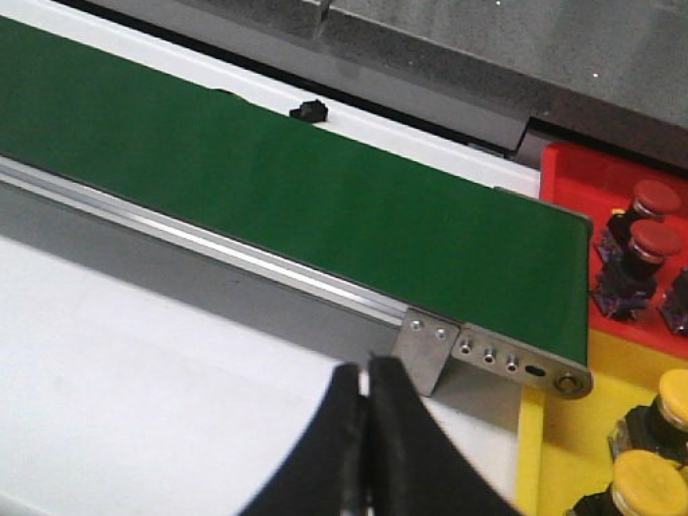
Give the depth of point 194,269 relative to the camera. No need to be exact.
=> 48 centimetres
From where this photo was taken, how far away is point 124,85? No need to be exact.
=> 51 centimetres
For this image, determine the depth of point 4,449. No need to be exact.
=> 36 centimetres
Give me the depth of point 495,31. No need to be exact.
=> 67 centimetres
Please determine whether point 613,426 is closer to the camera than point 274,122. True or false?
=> true
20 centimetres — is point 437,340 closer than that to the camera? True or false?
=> false
